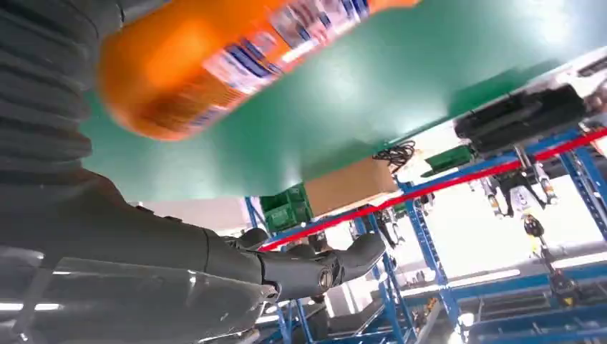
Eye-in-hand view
what is distance of the point at (x=122, y=135) to the camera
Answer:
around 34.3 centimetres
Is the point at (x=525, y=175) more remote from the camera than the point at (x=328, y=196)?
Answer:
yes
Please tell me the depth of the point at (x=343, y=198) as seen from the camera.
Answer:
around 89.4 centimetres
Give me the direct distance from the point at (x=328, y=196) to the point at (x=122, y=135).
Answer:
around 64.6 centimetres
Depth reading at the point at (x=511, y=130)?
Answer:
around 78.1 centimetres
Is the separation between the point at (x=519, y=127) and the camera under 200 centimetres?
Answer:
yes
What's the length of the vector from the point at (x=519, y=127) to the point at (x=511, y=130)?
Answer:
around 1.8 centimetres
